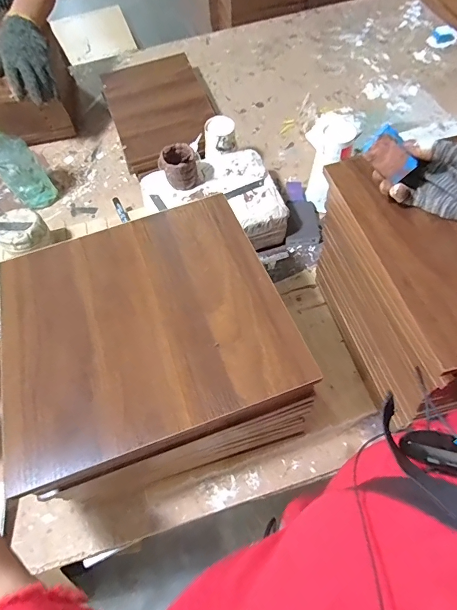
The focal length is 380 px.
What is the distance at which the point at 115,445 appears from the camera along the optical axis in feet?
1.229

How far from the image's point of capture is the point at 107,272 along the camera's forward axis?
1.625 feet

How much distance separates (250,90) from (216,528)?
4.506 ft

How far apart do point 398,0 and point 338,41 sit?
1.065 feet

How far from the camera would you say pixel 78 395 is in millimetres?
406

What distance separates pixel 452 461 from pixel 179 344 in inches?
11.02

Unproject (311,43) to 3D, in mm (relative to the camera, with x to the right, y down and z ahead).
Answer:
(251, -784, 1155)

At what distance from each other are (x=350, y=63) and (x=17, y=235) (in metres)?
1.020

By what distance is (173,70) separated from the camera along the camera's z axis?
0.995 meters

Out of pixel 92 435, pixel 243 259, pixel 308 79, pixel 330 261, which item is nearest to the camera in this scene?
pixel 92 435

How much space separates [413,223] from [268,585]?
1.318 ft

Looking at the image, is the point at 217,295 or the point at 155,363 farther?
the point at 217,295

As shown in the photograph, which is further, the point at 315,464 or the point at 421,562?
the point at 315,464

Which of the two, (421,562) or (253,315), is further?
(253,315)

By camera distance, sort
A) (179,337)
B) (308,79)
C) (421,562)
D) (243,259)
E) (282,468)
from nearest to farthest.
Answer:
1. (421,562)
2. (179,337)
3. (243,259)
4. (282,468)
5. (308,79)

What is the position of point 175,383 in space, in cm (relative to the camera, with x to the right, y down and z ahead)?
(-5.7, 8.4, 40.2)

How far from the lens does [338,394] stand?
61.6 cm

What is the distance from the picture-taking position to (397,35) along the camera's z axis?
115.9 centimetres

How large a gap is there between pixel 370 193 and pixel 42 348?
44.7 centimetres

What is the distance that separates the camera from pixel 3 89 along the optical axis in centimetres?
80.0

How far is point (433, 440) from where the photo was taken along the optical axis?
253mm

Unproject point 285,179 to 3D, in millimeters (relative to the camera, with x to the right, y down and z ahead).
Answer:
(136, -297, 907)

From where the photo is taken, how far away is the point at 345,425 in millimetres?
596
